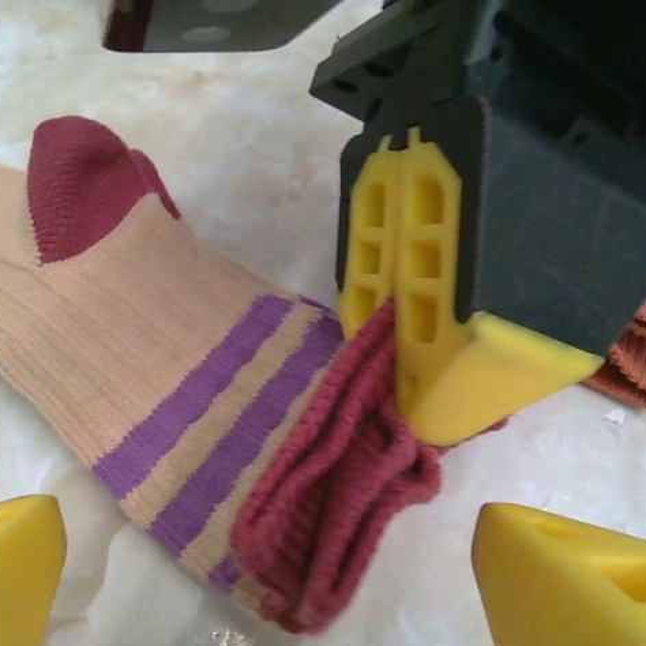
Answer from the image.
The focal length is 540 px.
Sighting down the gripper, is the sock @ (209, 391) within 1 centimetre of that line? no
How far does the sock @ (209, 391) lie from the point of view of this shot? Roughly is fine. 16 centimetres
